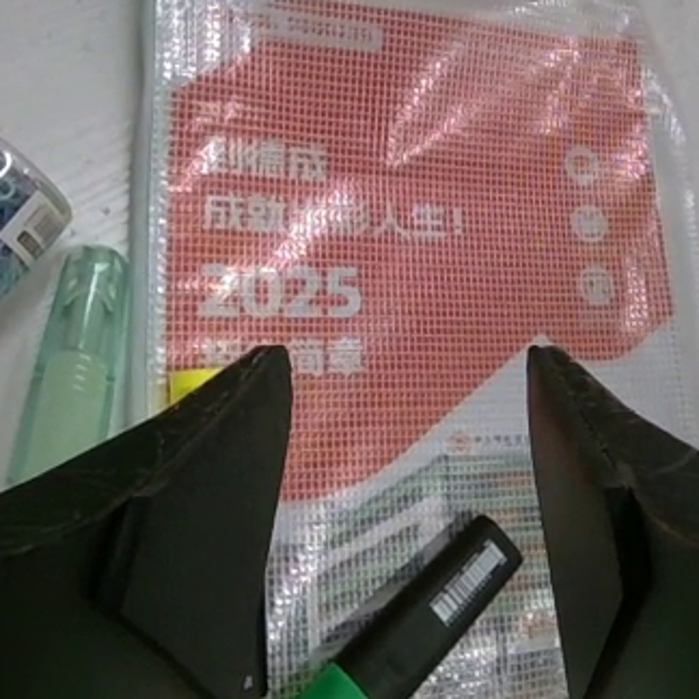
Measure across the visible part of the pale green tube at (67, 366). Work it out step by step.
True size ≈ 2.6 cm
Endpoints: (35, 358), (119, 379)
Size in the image = √((119 - 35)² + (379 - 358)²) = 87 px
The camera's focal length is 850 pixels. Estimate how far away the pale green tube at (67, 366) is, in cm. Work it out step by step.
Depth = focal length × true size / size in the image = 850 × 2.6 / 87 = 25.4 cm
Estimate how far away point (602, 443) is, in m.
0.096
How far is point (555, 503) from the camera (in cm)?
11.3
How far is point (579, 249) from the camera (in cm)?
35.6
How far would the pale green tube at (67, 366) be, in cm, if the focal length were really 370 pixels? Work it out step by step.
Depth = focal length × true size / size in the image = 370 × 2.6 / 87 = 11.1 cm
